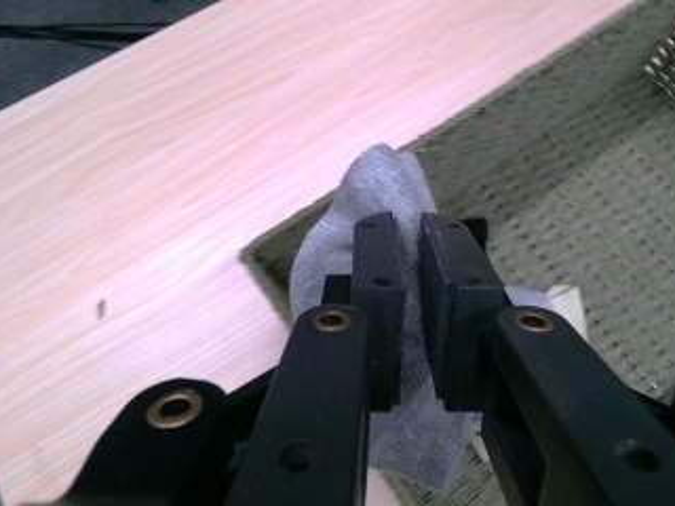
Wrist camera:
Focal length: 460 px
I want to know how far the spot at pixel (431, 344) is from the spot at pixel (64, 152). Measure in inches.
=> 16.9 inches
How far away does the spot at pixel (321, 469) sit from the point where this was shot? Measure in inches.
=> 2.0 inches
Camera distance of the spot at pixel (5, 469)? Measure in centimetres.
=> 34.2 centimetres
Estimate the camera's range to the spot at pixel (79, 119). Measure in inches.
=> 16.9 inches
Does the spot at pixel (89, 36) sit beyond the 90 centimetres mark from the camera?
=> yes
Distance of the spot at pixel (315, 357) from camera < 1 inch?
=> no
